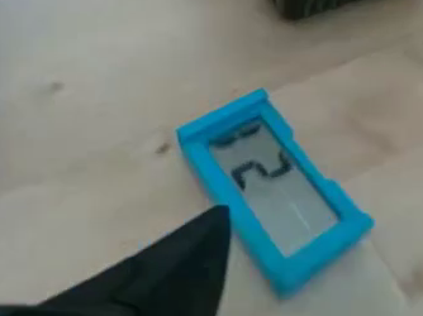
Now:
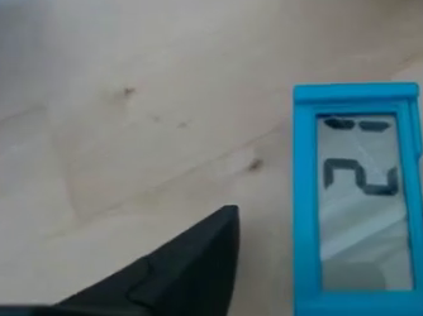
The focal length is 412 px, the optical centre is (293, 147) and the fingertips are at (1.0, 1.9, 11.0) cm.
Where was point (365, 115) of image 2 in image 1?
[240, 126]
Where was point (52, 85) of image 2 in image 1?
out of view
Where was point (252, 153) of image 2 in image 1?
[161, 138]
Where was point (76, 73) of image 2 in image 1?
[8, 69]
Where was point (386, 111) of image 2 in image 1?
[253, 117]
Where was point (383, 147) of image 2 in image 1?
[264, 142]
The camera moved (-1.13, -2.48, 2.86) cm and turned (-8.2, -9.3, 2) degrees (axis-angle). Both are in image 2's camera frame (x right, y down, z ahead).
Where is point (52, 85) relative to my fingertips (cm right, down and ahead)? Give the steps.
Match in image 1: out of view, so can't triangulate
Depth ≈ 13.6 cm
Right of the camera = (x - centre x) × depth / focal length = (52 - 293) × 13.6 / 412 = -8.0 cm
Down from the camera = (y - centre y) × depth / focal length = (85 - 147) × 13.6 / 412 = -2.0 cm
From the fingertips = (right, down, depth) - fingertips = (-8.0, -2.0, 13.6) - (1.0, 1.9, 11.0) = (-9.0, -3.9, 2.6) cm
Between the fingers? no
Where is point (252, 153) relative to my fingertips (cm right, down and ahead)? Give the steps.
Match in image 1: (161, 138)
Lens distortion: small
With the camera's turn undone = (161, 138) rotated by (8.2, 9.3, -2) degrees = (229, 83)
Shift in y = 83 - 153 = -70 px
Pixels from centre = 83 - 147 = -64 px
Depth = (focal length × move down - pixels from centre × move ahead) / shift = (412 × (-2.48) - (-64) × 2.86) / (-70) = (-1021.76 - (-183.04)) / (-70) = -838.72 / (-70) = 12.0 cm
Right of the camera = (x - centre x) × depth / focal length = (252 - 293) × 12.0 / 412 = -1.2 cm
Down from the camera = (y - centre y) × depth / focal length = (153 - 147) × 12.0 / 412 = 0.2 cm
From the fingertips = (right, down, depth) - fingertips = (-1.2, 0.2, 12.0) - (1.0, 1.9, 11.0) = (-2.2, -1.7, 1.0) cm
Between the fingers? no
